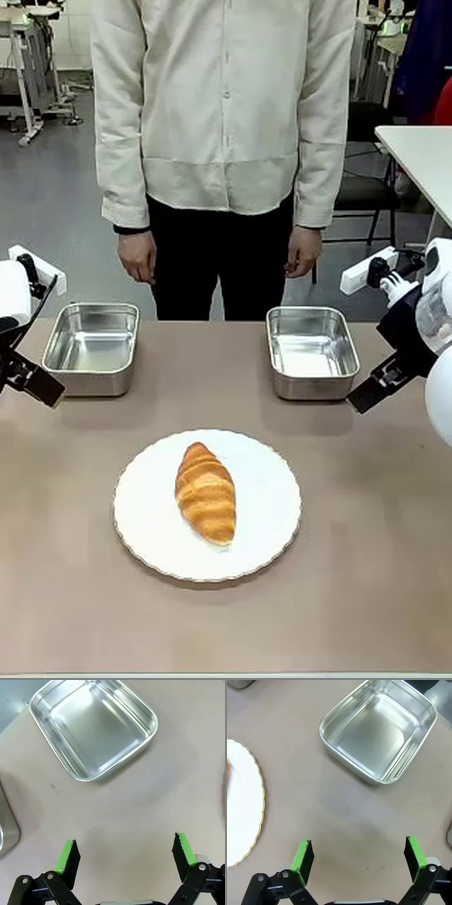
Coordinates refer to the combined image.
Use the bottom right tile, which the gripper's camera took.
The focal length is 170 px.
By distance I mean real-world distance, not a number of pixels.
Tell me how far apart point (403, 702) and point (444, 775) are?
15.8 cm

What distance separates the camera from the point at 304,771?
0.256 m

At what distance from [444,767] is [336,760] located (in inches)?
8.00

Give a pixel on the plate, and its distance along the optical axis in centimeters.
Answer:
(242,821), 22.7 centimeters

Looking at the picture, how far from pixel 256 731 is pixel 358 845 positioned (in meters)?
0.256

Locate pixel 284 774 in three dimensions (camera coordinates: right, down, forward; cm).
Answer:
(-8.6, -2.8, 25.3)

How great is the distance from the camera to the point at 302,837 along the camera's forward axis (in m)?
0.242

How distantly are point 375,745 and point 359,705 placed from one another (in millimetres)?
77

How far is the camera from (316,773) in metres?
0.257

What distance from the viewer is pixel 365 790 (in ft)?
0.848

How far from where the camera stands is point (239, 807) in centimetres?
23.1

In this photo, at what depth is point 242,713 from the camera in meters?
0.263

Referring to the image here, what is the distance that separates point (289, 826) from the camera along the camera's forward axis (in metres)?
0.243

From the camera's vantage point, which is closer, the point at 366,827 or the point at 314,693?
the point at 366,827

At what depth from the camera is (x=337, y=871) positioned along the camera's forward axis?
0.238 m

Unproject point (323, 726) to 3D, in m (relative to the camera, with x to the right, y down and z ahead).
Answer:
(-0.023, -0.089, 0.216)

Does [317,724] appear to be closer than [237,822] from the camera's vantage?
No
